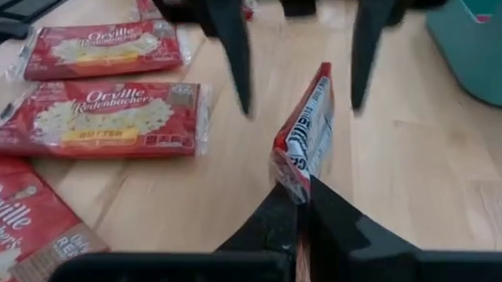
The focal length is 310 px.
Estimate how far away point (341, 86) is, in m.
0.362
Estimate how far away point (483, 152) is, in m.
0.307
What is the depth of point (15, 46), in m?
0.365
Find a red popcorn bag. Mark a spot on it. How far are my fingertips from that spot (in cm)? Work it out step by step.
Where the fingertips would meet: pixel (293, 187), depth ~ 10.9 cm
Red popcorn bag: pixel (77, 119), depth ~ 27.6 cm
Ahead = object depth - fingertip depth = 27.6 - 10.9 = 16.7 cm
Right of the fingertips ~ -17.7 cm
Down from the fingertips ~ -3.2 cm
Total distance = sqrt(ahead**2 + right**2 + down**2) = sqrt(16.7**2 + (-17.7)**2 + (-3.2)**2) = 24.5 cm
